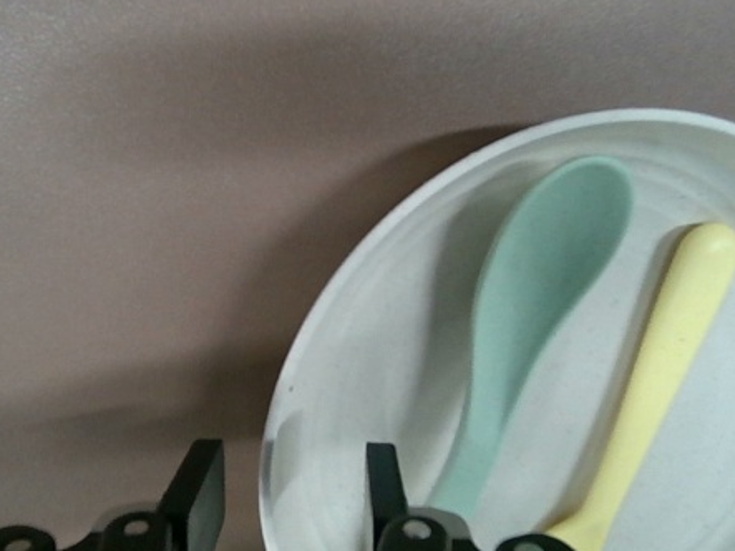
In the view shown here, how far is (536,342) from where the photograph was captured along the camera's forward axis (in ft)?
0.606

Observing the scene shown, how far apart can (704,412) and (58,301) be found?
0.702 ft

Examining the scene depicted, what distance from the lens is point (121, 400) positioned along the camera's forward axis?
0.179 meters

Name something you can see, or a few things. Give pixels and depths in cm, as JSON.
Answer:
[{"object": "spoon", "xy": [528, 301], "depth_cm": 17.9}]

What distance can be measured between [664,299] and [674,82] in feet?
0.218

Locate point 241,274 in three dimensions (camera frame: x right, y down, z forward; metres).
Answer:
(-0.035, 0.000, 0.177)

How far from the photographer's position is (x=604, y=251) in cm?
17.9

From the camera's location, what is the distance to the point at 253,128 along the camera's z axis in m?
0.167

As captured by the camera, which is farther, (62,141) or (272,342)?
(272,342)

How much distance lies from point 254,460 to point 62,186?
0.097 m

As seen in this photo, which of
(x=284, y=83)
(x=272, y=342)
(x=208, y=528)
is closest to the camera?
(x=208, y=528)

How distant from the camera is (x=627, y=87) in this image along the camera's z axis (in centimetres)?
19.1

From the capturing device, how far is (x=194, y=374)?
0.598 ft

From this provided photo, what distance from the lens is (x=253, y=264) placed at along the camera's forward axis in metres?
0.177

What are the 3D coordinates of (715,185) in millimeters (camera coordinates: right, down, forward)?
(103, -27, 194)

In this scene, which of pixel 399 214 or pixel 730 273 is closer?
pixel 399 214

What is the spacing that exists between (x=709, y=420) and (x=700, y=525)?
0.132 feet

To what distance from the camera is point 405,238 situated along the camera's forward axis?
176 millimetres
